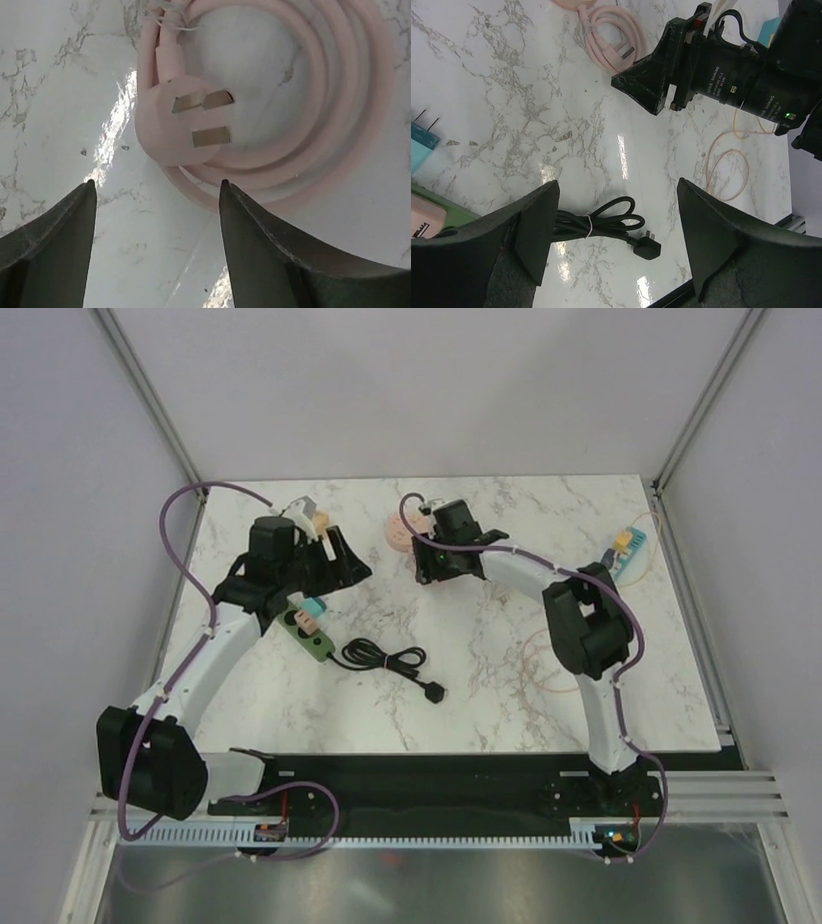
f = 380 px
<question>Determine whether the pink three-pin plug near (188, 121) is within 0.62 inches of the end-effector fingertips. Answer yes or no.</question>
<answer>no</answer>
